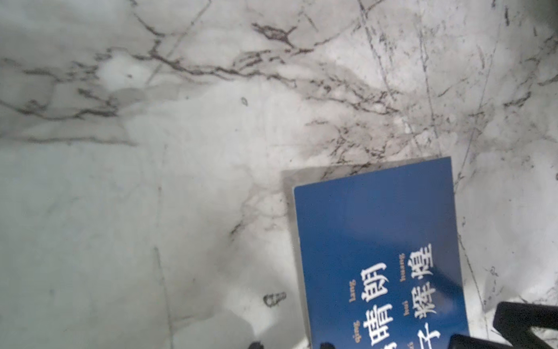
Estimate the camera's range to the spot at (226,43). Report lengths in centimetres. Roughly 9 cm from the viewpoint.
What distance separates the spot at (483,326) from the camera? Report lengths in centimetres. About 13 cm.
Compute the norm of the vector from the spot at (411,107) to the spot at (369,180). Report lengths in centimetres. The distance is about 4 cm.
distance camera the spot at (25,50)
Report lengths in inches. Estimated at 3 in.
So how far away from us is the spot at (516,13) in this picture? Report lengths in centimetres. Somewhere near 15 cm.
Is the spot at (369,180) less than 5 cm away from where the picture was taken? No
